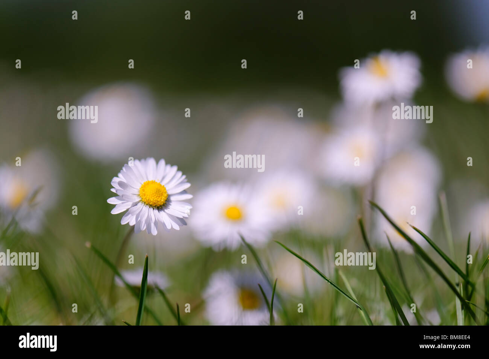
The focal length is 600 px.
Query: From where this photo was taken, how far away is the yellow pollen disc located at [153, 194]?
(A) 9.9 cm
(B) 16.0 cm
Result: B
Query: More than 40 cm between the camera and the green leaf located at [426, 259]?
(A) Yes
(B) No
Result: B
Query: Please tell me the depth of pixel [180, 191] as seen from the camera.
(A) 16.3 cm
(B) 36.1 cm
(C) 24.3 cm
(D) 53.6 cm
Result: A
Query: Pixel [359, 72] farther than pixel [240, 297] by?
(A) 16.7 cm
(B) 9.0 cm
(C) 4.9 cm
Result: C
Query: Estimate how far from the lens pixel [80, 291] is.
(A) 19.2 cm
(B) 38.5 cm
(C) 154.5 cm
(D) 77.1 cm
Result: A
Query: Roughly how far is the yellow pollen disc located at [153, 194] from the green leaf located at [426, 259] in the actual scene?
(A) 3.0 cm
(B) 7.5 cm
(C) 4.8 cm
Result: B
